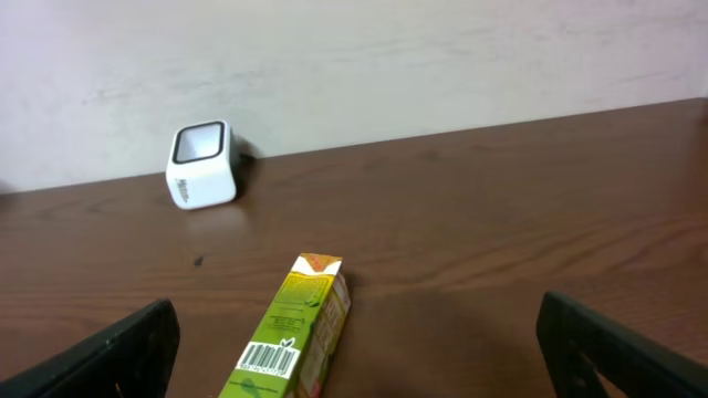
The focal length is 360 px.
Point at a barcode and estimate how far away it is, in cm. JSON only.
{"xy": [267, 358], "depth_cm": 21.8}
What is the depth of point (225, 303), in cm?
34.4
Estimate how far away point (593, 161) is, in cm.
45.8
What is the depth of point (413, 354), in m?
0.269
